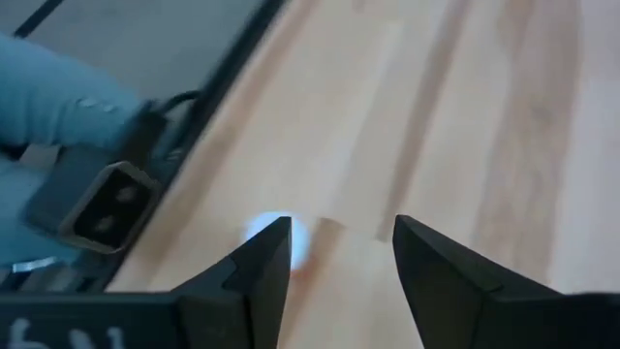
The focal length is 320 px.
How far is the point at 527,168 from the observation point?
20.1 cm

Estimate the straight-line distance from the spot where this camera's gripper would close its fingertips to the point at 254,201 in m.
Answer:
0.10

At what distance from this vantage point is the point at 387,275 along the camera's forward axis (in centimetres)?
18.0

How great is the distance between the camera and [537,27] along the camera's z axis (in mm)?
243

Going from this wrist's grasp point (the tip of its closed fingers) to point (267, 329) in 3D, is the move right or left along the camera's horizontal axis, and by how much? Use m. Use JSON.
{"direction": "left", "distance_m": 0.022}

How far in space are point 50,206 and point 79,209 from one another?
0.01 m

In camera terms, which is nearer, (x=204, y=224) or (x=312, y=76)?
(x=204, y=224)

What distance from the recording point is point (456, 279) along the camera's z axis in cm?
6.5

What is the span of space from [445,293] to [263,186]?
0.486 ft

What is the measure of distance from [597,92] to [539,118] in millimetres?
49

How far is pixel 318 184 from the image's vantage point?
20.2cm

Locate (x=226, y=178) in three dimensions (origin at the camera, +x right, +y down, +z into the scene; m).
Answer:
(-0.058, 0.001, 0.206)

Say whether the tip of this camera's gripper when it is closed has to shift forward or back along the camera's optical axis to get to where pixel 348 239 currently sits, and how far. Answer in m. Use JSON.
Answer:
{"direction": "forward", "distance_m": 0.079}

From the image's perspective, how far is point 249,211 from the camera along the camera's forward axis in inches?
7.76

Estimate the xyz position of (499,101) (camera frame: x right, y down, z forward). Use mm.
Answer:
(130, -54, 220)

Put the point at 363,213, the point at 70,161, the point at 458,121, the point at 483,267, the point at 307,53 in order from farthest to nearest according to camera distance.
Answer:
the point at 307,53, the point at 458,121, the point at 363,213, the point at 70,161, the point at 483,267

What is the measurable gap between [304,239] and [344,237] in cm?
2.4

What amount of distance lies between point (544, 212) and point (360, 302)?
126 mm

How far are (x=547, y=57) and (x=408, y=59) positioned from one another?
0.10 meters

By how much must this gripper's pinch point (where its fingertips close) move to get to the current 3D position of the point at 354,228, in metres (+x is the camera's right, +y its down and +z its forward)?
(0.013, 0.012, 0.082)

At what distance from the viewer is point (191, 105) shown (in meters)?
0.23

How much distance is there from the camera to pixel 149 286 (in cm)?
18.3

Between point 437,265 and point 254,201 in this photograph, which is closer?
point 437,265

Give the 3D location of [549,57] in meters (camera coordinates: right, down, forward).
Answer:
(0.175, -0.090, 0.232)

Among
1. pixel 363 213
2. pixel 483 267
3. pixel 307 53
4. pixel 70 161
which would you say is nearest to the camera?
pixel 483 267

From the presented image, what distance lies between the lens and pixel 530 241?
184 millimetres

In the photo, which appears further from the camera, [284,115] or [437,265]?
[284,115]
